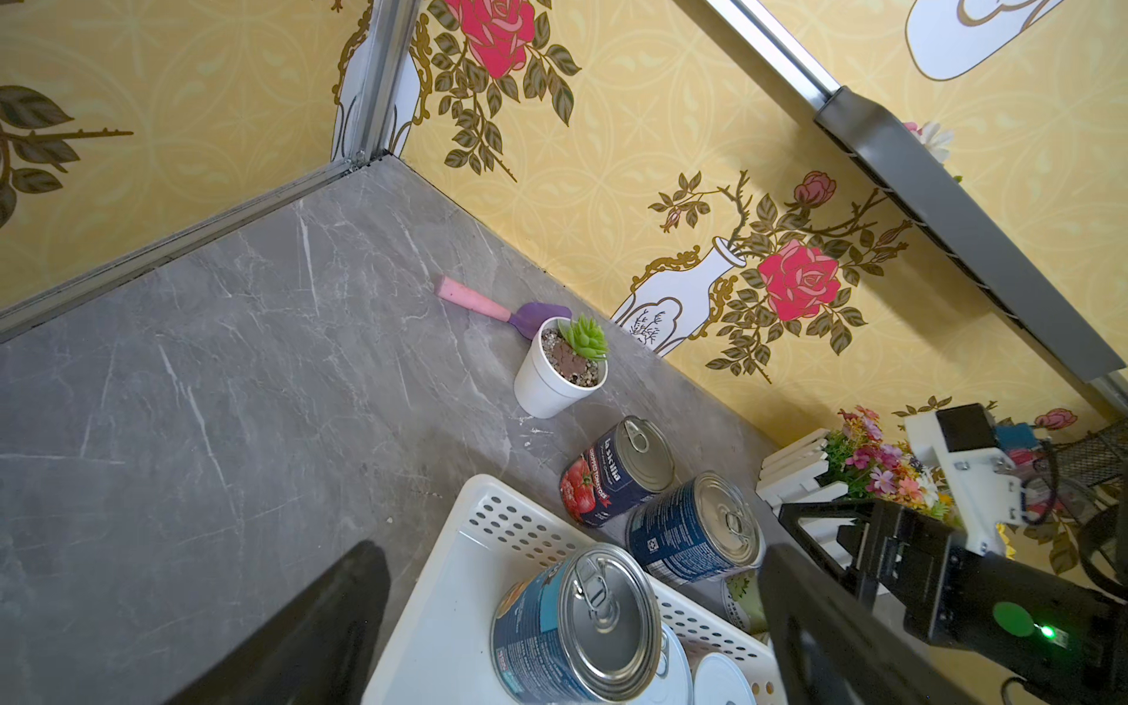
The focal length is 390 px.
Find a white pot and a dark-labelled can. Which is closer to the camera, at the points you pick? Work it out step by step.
White pot: pixel (546, 392), depth ≈ 43.1 cm
Dark-labelled can: pixel (577, 623), depth ≈ 25.4 cm
Depths: 25.4 < 43.1
Closer to the camera: dark-labelled can
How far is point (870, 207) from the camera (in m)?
0.521
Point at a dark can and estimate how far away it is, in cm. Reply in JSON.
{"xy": [624, 468], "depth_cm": 36.0}
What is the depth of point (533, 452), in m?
0.446
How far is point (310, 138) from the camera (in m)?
0.513
